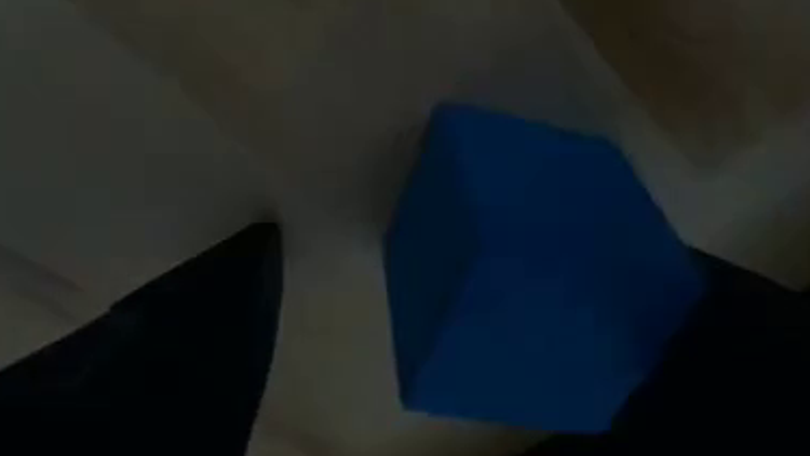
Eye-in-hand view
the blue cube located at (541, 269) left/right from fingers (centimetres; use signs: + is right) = 0.7
